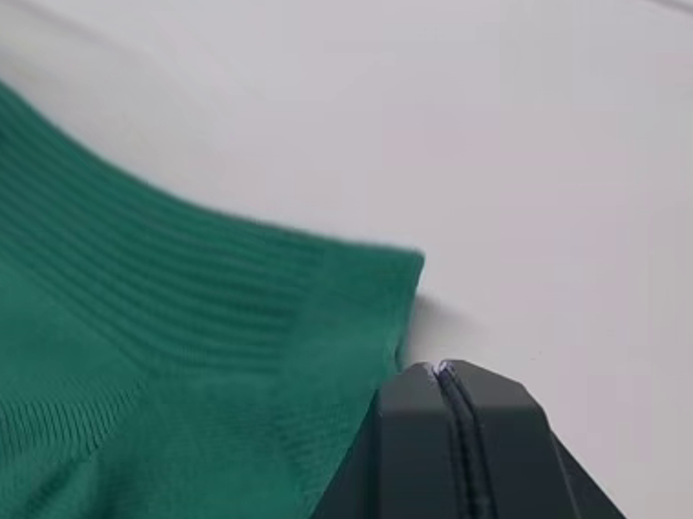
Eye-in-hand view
Ranking the spot at pixel (384, 419) and the spot at pixel (185, 205) by depth, the farther comes out as the spot at pixel (185, 205).
The distance from the camera to the spot at pixel (30, 181) is 17.8cm.
Seen from the camera, the spot at pixel (469, 382) lies at a depth of 7.9cm.
The spot at pixel (198, 264) sits deeper in the scene than the spot at pixel (403, 437), by 8.3cm.
The distance from the camera to the spot at pixel (172, 234) is 16.0cm.
